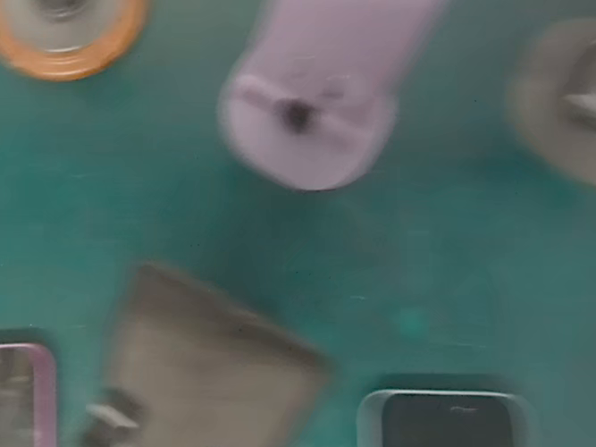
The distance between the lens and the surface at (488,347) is 325 millimetres.
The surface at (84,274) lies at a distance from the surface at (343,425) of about 148 millimetres.
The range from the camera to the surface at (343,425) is 308 millimetres.
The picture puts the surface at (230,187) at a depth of 324 millimetres.
